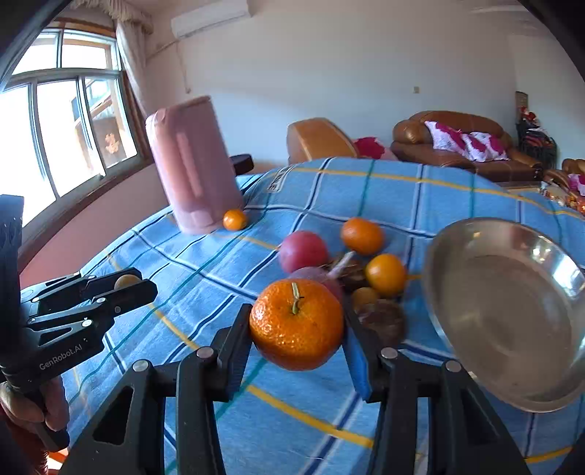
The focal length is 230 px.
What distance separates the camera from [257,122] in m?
2.040

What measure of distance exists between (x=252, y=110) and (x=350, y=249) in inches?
90.75

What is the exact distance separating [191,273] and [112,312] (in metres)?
0.170

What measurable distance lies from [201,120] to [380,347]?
0.363 metres

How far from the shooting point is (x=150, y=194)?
68.83 inches

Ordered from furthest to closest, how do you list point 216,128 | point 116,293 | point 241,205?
1. point 241,205
2. point 216,128
3. point 116,293

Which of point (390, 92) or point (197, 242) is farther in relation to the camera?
point (390, 92)

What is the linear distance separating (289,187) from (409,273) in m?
0.236

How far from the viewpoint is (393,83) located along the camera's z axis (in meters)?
1.821

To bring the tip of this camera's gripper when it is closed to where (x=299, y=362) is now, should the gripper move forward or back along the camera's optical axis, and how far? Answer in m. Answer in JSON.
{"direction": "back", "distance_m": 0.042}

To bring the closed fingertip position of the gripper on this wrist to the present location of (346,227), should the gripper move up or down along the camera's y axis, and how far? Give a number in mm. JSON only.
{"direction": "up", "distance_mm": 62}

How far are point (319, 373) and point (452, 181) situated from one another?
11.38 inches

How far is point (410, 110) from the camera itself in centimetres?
199.2

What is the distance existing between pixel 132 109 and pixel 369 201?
7.580 feet

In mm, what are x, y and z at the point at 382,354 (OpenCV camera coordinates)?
(31, 37, 70)

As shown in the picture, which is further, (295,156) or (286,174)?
(295,156)

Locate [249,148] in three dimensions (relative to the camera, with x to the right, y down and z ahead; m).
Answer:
(-0.488, -1.105, 2.193)

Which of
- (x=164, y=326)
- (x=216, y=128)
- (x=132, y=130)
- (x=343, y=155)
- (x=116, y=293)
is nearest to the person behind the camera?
(x=116, y=293)

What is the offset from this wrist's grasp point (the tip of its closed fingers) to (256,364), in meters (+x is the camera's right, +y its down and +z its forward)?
(-0.032, 0.054, 0.033)

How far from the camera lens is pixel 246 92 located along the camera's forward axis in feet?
6.015

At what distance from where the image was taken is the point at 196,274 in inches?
10.74

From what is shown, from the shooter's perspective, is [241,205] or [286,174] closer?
[286,174]

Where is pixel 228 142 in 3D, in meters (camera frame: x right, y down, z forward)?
(-0.710, -1.171, 2.127)

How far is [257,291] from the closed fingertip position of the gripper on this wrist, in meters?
0.109

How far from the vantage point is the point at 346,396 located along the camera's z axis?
0.128m

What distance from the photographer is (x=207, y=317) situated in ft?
0.690

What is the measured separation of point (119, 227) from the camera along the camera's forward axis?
1455 millimetres
